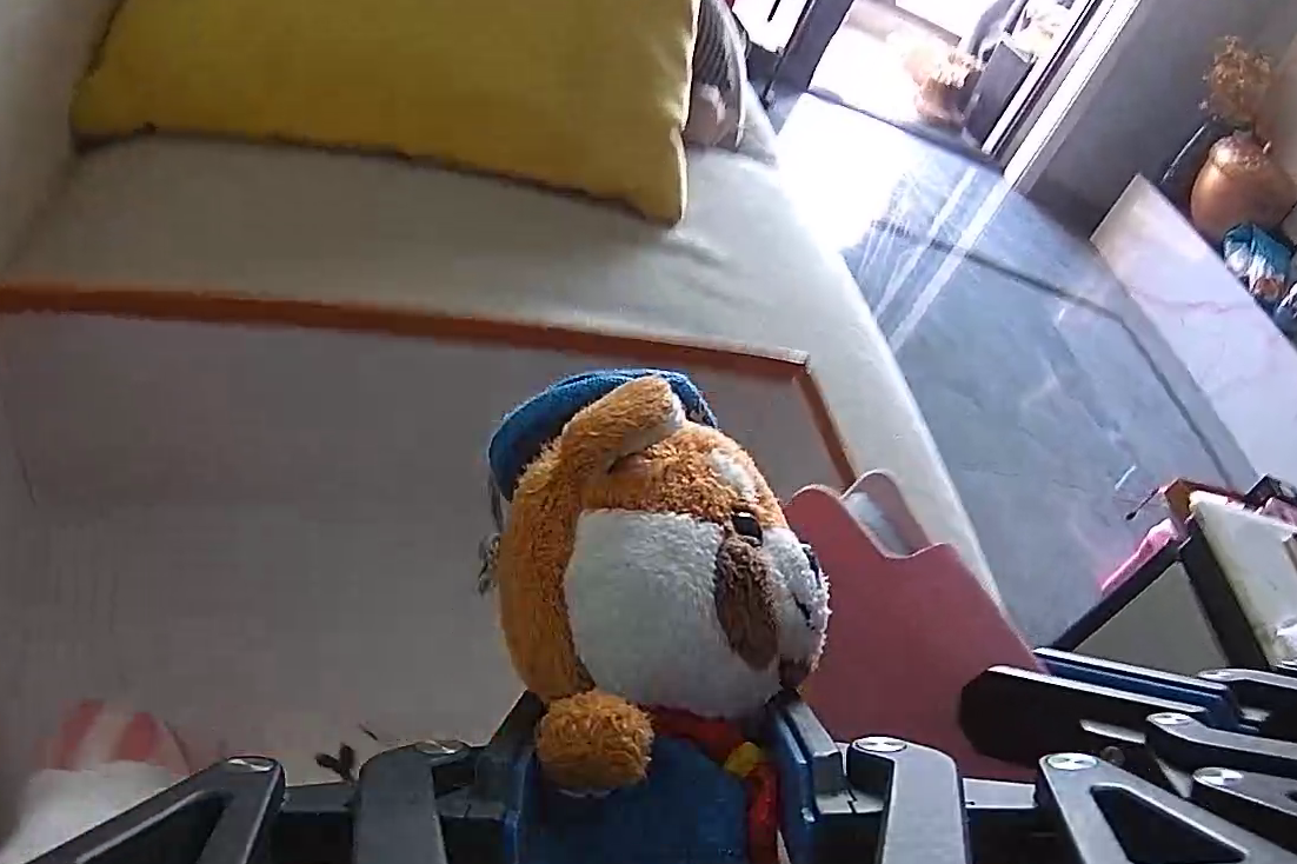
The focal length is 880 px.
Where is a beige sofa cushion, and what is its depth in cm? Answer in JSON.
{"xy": [278, 221], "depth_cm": 45.4}
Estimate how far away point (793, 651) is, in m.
0.130
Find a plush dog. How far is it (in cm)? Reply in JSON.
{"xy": [663, 598], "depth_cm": 12.4}
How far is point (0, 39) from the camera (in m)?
0.296
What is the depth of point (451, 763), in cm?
10.1
